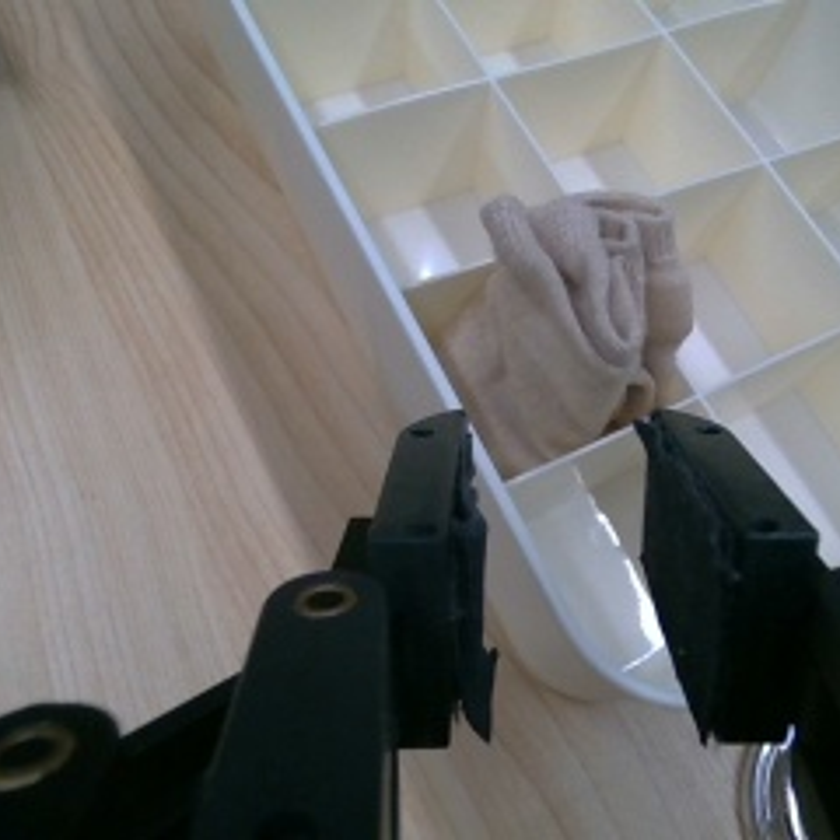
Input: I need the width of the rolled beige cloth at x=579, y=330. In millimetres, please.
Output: 63 millimetres
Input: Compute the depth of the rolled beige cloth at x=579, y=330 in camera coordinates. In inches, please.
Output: 6.4 inches
